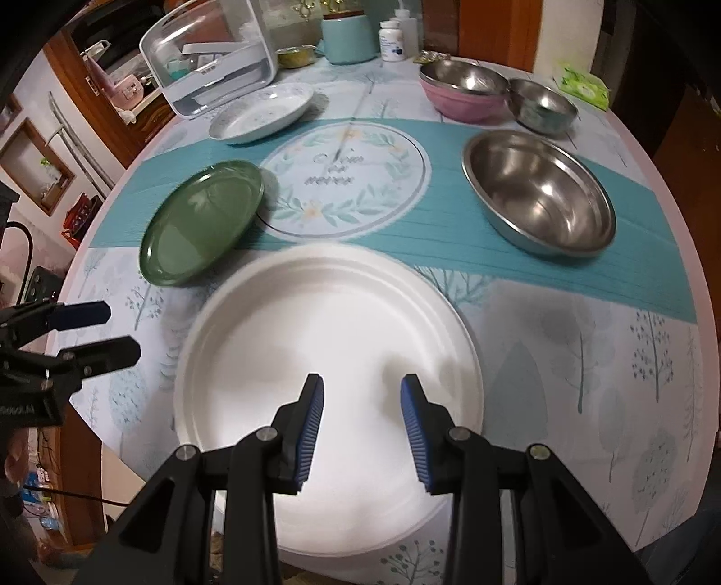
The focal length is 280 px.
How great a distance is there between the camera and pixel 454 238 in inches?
8.57

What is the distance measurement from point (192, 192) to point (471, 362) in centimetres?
36.1

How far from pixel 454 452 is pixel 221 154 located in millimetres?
441

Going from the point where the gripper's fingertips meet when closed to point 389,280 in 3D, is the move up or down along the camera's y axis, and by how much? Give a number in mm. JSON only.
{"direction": "up", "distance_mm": 57}

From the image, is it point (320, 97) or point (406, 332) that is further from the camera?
point (320, 97)

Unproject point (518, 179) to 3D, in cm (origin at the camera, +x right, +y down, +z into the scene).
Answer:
(15.9, -13.1, 22.2)

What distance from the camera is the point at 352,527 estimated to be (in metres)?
0.14

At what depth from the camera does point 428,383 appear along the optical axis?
0.574ft

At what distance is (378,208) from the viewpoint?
0.24 metres

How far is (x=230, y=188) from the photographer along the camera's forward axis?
0.896 feet

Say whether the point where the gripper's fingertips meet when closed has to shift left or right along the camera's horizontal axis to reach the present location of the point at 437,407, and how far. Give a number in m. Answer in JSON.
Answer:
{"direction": "right", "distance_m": 0.027}

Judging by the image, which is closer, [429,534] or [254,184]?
[429,534]

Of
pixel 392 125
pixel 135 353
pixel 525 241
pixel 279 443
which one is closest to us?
pixel 279 443

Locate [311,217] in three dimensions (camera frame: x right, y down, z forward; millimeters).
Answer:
(-47, -87, 245)

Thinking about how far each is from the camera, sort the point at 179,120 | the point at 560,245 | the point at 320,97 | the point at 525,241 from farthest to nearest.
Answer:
the point at 179,120, the point at 320,97, the point at 525,241, the point at 560,245

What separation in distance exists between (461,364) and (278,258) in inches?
6.08

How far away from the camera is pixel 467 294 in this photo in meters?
0.20

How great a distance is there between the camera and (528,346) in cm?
17.7

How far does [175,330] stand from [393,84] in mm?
477

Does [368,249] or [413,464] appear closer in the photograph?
[413,464]

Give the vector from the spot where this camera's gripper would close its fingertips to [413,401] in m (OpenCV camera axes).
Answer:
(0.018, -0.003, -0.032)

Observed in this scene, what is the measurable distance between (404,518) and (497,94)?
1.355 feet

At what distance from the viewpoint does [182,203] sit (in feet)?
0.91

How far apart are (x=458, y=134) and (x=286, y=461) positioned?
359 millimetres

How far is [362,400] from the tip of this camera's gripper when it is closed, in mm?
55

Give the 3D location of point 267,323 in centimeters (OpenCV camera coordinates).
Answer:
(-7.4, 1.1, 20.9)

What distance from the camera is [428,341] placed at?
0.18 meters
